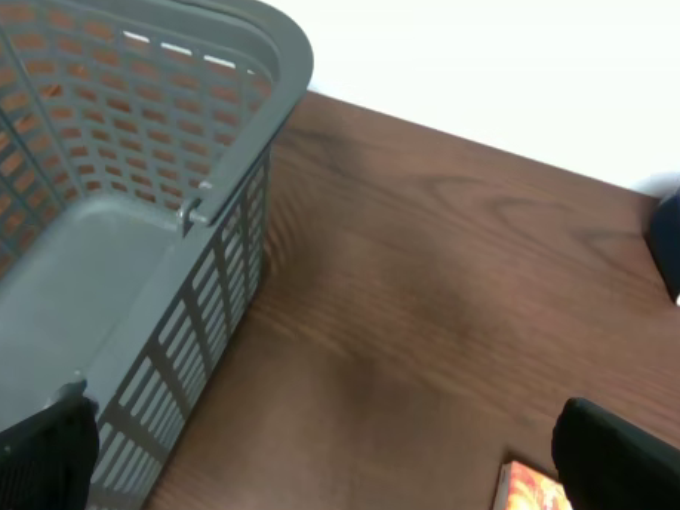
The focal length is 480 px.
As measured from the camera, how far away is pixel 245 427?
439 millimetres

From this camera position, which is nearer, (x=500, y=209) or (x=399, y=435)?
(x=399, y=435)

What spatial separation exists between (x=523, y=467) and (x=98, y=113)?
0.492 metres

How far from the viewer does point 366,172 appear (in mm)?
614

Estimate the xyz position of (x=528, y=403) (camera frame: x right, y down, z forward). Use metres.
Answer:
(0.182, 0.144, 0.470)

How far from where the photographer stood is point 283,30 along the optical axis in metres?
0.298

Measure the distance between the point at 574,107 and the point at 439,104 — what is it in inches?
6.33

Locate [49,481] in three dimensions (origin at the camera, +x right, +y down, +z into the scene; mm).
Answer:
(-51, 40, 82)

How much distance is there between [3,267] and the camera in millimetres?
456

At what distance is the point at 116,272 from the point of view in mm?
487

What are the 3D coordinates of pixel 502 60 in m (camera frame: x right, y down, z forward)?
(0.188, -0.225, 0.560)

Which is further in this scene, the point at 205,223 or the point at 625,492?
the point at 205,223

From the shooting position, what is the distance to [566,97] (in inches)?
22.40

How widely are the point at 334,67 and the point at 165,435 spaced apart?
506mm

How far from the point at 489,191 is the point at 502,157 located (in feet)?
0.217

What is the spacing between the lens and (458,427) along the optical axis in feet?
1.489

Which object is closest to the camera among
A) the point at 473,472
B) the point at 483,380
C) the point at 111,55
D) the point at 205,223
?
the point at 205,223

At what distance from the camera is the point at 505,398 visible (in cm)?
47.2

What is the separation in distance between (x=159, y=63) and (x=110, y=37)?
0.142 ft

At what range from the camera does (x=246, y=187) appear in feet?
0.921

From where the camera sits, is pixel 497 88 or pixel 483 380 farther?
pixel 497 88

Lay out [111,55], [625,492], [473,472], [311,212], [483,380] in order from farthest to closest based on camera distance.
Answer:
[311,212], [483,380], [473,472], [111,55], [625,492]

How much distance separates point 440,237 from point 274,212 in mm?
197
